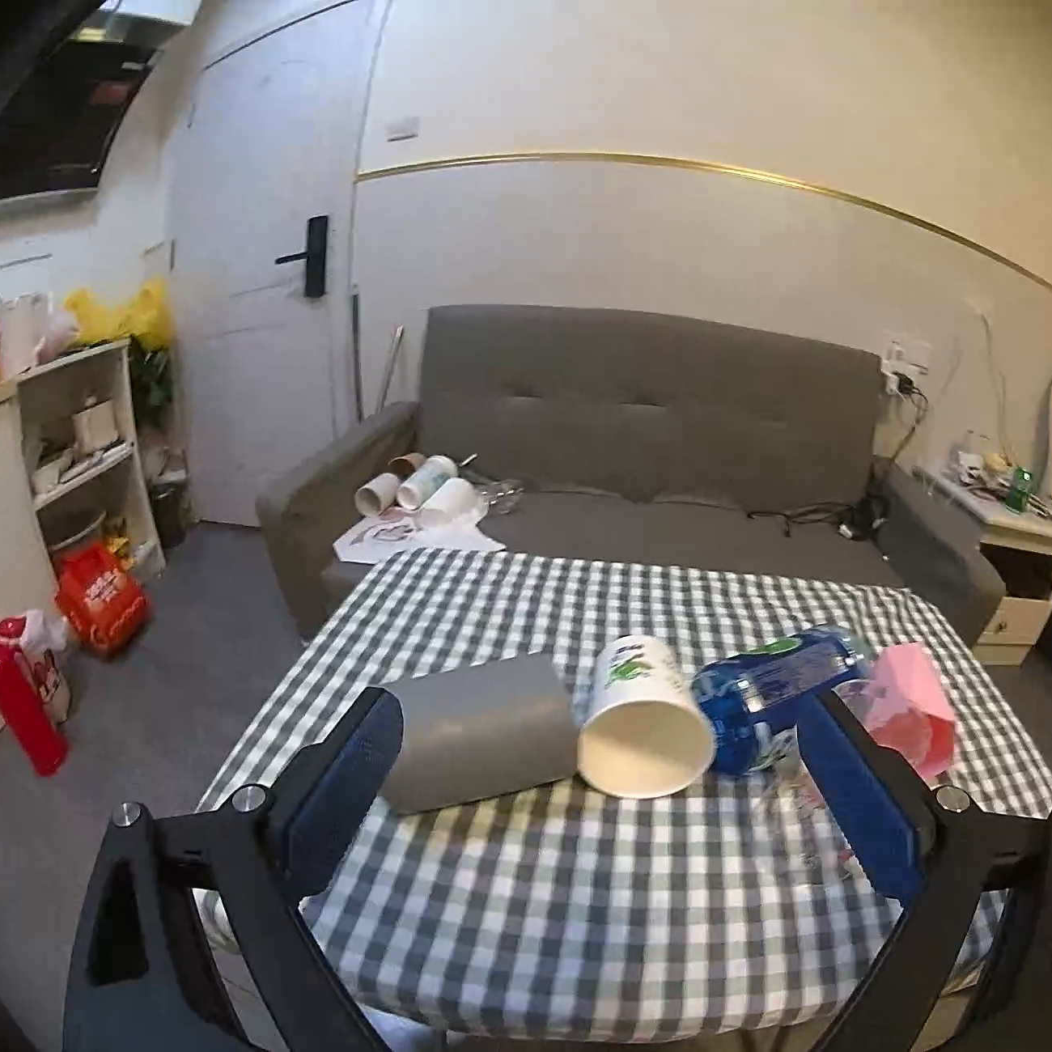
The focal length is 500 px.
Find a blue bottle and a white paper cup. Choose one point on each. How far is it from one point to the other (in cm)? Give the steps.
Blue bottle: at (749, 692), depth: about 24.4 cm
White paper cup: at (646, 740), depth: about 25.1 cm
Gap across the image: about 5.9 cm
Depth gap = 25.1 - 24.4 = 0.7 cm
Distance = sqrt(gap across the image^2 + depth gap^2) = sqrt(5.9^2 + 0.7^2) = 5.9 cm
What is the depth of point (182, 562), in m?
1.31
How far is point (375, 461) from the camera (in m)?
1.05
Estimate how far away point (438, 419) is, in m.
1.17
